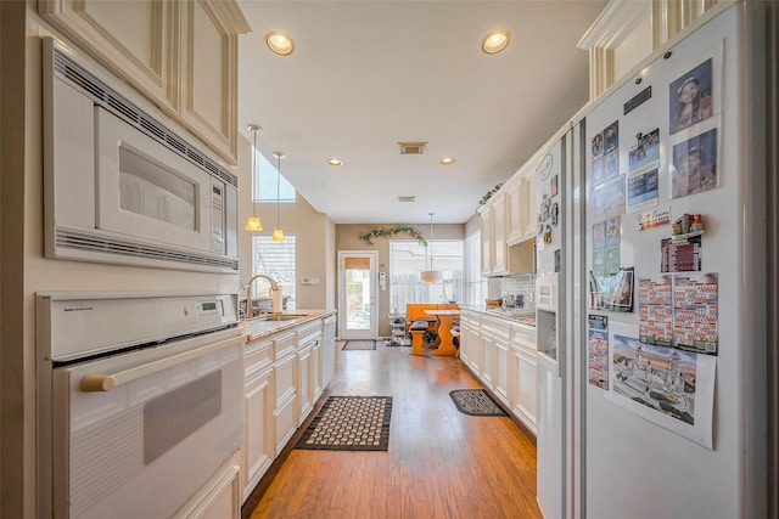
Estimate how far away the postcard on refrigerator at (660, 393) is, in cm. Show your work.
Edge pixels: (610, 322), (712, 449)
Physical span ≈ 43.5 cm
Span in the image = sqrt((712 - 610)^2 + (449 - 322)^2) = 163 px
Focal length ≈ 340 px
Distance = focal length * physical span / span in the image = 340 * 43.5 / 163 = 90.7 cm
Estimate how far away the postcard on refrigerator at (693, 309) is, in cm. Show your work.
Edge pixels: (704, 274), (704, 353)
Physical span ≈ 19.0 cm
Span in the image = 353 - 274 = 79 px
Distance = focal length * physical span / span in the image = 340 * 19.0 / 79 = 81.8 cm
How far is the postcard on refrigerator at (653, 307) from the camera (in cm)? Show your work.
Edge pixels: (663, 277), (663, 345)
Physical span ≈ 18.8 cm
Span in the image = 345 - 277 = 68 px
Distance = focal length * physical span / span in the image = 340 * 18.8 / 68 = 94.0 cm
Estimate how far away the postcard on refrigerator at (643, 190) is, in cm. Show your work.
Edge pixels: (658, 167), (628, 207)
Physical span ≈ 14.4 cm
Span in the image = sqrt((658 - 628)^2 + (207 - 167)^2) = 50 px
Distance = focal length * physical span / span in the image = 340 * 14.4 / 50 = 97.9 cm
